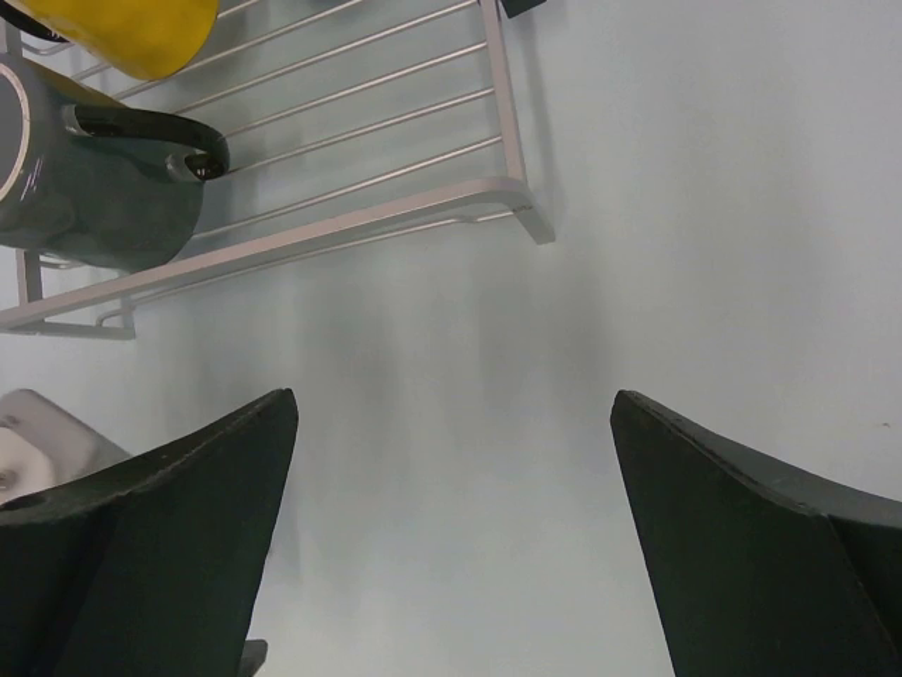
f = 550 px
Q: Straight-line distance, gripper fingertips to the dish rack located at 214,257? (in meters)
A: About 0.152m.
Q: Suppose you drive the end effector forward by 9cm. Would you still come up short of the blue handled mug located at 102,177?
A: Yes.
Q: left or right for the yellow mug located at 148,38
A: Left.
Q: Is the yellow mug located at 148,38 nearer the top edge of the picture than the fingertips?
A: Yes.
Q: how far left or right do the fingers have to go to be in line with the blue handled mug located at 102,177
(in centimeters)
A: 16.3cm left.
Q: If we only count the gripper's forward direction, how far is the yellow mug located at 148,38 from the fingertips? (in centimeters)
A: About 22.8cm.
